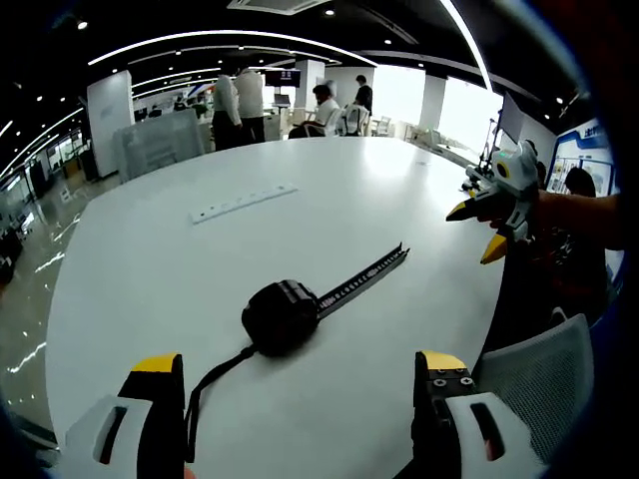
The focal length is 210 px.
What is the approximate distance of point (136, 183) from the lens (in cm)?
62.1

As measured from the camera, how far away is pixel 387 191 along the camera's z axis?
23.59 inches

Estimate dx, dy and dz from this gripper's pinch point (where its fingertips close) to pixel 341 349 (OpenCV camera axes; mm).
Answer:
(40, 61, 124)

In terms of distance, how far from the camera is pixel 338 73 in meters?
3.63

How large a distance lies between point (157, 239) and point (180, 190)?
250mm

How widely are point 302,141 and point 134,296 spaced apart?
1062mm

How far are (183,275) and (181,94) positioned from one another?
6.13m

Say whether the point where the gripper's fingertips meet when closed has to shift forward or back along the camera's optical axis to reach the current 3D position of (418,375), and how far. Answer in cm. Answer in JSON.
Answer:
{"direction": "back", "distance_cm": 3.4}

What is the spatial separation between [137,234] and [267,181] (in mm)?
388

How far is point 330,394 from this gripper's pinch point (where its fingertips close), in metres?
0.13

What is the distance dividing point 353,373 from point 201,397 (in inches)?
7.16

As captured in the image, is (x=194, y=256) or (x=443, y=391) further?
(x=194, y=256)

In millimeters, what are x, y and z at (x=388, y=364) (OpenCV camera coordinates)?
(102, 140, 223)

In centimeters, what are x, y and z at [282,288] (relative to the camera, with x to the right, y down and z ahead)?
(-2.5, 3.6, 21.1)

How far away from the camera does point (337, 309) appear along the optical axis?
0.28 meters

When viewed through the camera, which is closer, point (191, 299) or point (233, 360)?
point (233, 360)

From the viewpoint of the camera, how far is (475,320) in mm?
264

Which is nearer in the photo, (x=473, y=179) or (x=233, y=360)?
(x=233, y=360)

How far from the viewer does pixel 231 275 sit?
0.32m

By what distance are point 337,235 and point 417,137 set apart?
464.3cm

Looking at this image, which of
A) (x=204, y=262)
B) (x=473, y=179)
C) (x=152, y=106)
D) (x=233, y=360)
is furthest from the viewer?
(x=152, y=106)

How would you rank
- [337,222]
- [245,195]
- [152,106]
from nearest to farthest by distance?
[337,222]
[245,195]
[152,106]

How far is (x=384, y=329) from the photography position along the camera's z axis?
261 mm

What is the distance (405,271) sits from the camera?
1.133 ft

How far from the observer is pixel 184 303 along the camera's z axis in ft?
0.89

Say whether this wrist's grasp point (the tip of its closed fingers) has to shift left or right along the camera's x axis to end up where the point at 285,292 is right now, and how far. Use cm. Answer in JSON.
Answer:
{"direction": "left", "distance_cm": 2.5}

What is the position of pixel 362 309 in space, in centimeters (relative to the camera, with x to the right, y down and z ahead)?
(8.0, 8.1, 28.5)
